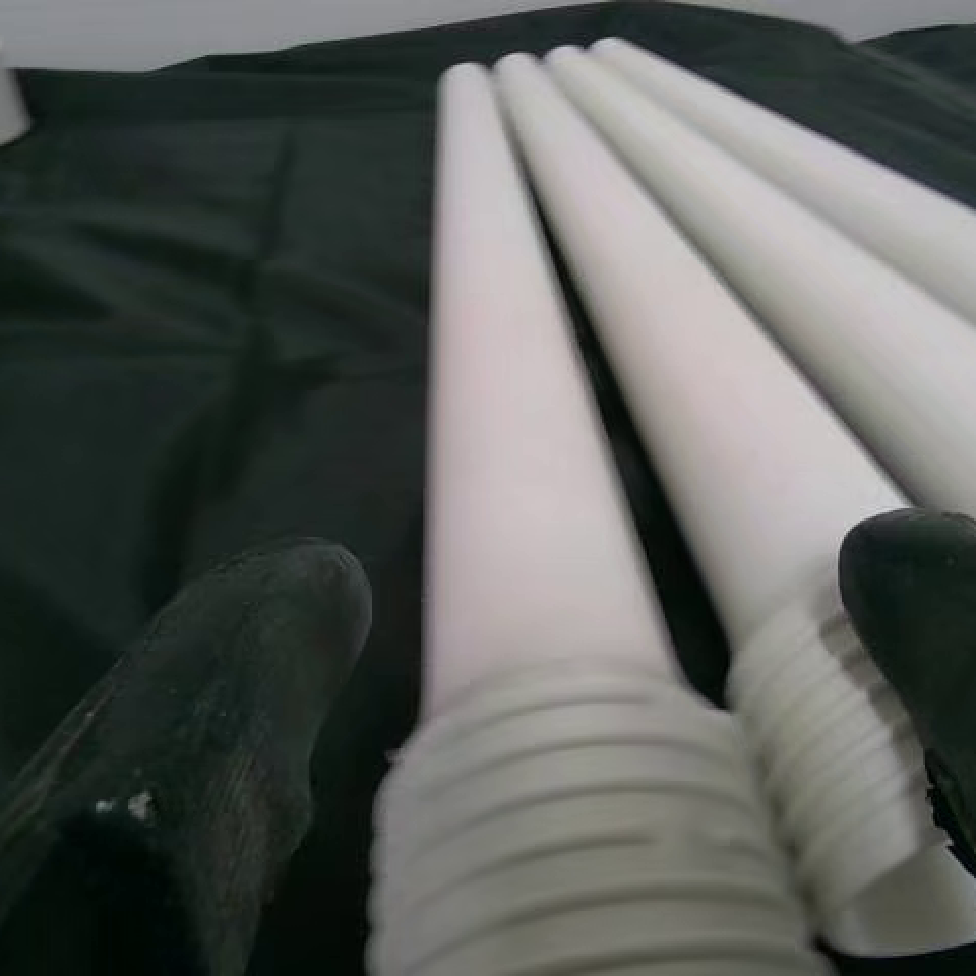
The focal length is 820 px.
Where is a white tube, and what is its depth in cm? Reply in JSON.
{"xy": [767, 478], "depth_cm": 13.4}
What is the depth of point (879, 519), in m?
0.095
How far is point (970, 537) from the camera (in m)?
0.083
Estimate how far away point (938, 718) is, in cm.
7.7
